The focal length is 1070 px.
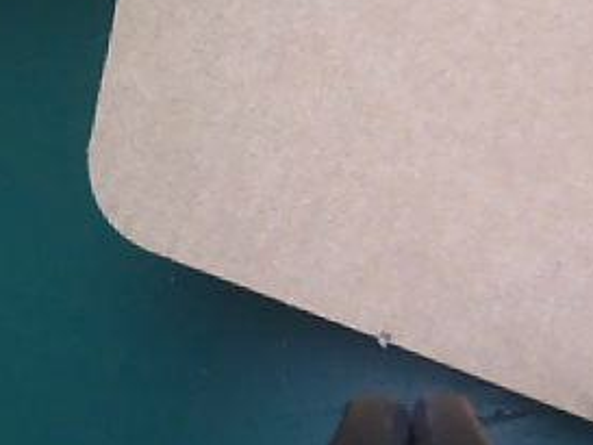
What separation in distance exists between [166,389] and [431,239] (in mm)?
70

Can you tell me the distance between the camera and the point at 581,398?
205mm

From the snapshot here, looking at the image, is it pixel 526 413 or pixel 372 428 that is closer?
pixel 372 428

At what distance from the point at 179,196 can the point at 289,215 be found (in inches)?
0.86

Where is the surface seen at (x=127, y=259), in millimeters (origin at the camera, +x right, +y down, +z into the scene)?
(-38, 8, 249)

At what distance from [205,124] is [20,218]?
0.07 metres

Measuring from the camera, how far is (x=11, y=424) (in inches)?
9.79

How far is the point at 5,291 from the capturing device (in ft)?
0.84

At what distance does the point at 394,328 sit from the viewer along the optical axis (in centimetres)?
20.8

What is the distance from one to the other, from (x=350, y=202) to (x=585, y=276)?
49mm

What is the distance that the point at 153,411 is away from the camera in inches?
9.44

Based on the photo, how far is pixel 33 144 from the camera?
26.3 cm

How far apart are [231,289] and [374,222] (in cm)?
4.4

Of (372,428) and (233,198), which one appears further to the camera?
(233,198)

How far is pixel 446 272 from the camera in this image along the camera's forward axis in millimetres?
210

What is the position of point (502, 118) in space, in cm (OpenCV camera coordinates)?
(4.2, -2.1, 21.5)

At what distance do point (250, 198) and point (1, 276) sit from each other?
7.6 centimetres

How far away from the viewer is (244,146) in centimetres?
21.4

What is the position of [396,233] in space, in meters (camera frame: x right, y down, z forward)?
(0.020, 0.002, 0.211)

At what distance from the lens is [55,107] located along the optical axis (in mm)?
263
